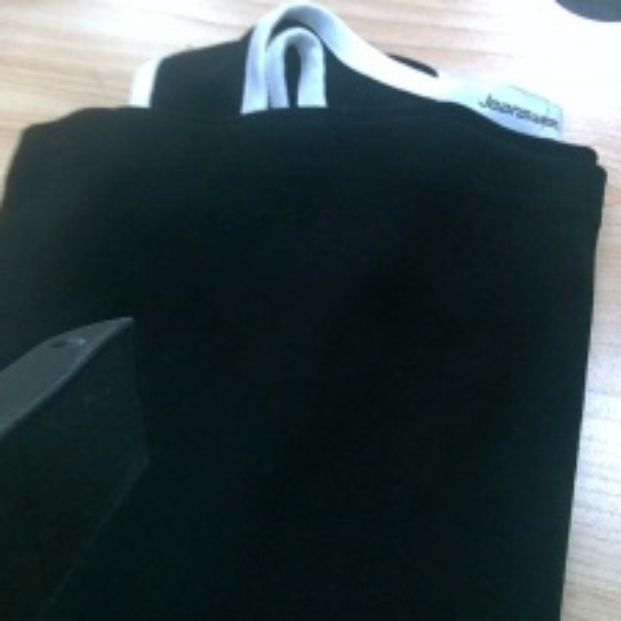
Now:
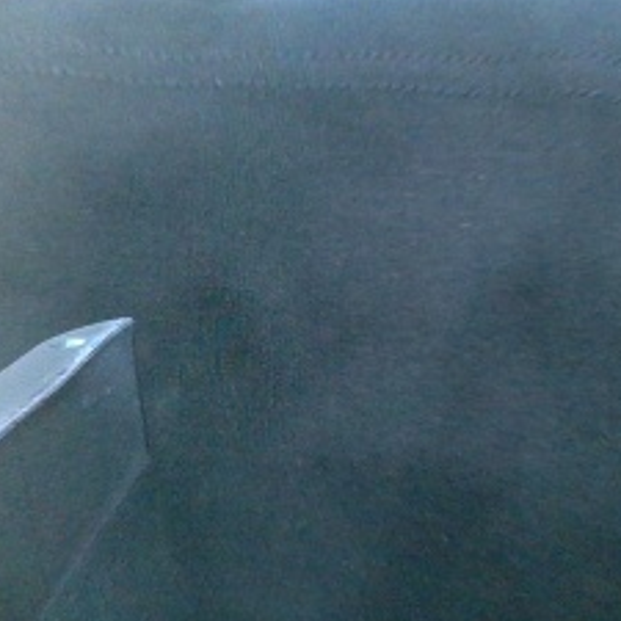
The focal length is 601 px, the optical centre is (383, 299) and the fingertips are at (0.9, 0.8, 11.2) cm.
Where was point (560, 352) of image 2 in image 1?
[403, 328]
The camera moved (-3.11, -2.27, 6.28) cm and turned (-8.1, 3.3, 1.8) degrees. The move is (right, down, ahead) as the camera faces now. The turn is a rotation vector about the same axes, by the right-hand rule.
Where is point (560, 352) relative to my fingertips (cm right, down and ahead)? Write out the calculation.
Match in image 1: (403, 328)
Lens distortion: small
With the camera's turn undone = (403, 328) rotated by (8.1, -3.3, -1.8) degrees = (368, 243)
Parallax in x = 368 - 560 = -192 px
Pixels from centre = 368 - 383 = -15 px
Depth = (focal length * move right - pixels from centre * move ahead) / parallax = (601 * (-3.11) - (-15) * 6.28) / (-192) = (-1869.11 - (-94.2)) / (-192) = -1774.91 / (-192) = 9.2 cm
Right of the camera = (x - centre x) * depth / focal length = (560 - 383) * 9.2 / 601 = 2.7 cm
Down from the camera = (y - centre y) * depth / focal length = (352 - 299) * 9.2 / 601 = 0.8 cm
From the fingertips = (right, down, depth) - fingertips = (2.7, 0.8, 9.2) - (0.9, 0.8, 11.2) = (1.8, 0.0, -2.0) cm
Between the fingers? yes
